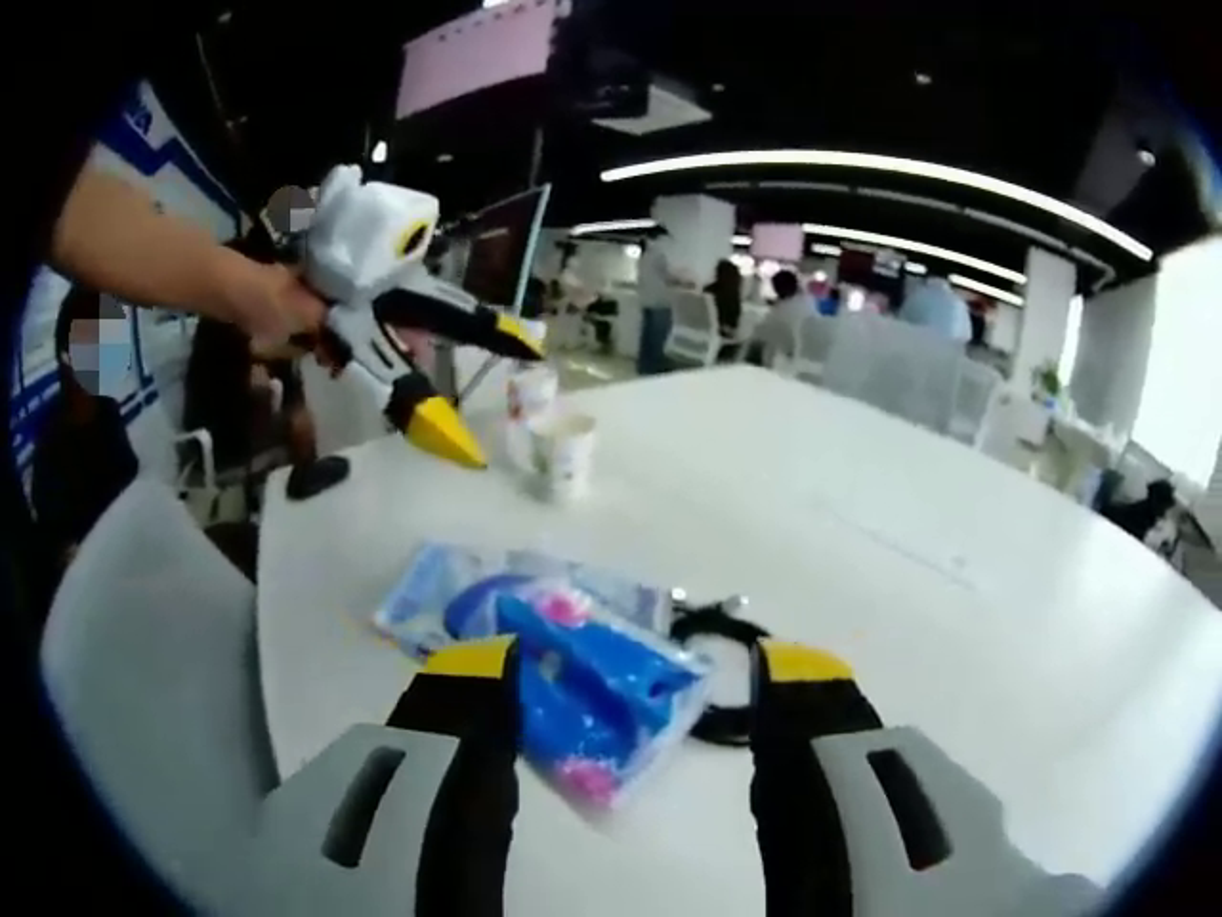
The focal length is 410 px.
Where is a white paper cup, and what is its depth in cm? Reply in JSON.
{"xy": [562, 440], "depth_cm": 39.2}
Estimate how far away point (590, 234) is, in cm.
532.3
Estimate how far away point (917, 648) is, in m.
0.251
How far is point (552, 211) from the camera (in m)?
5.031
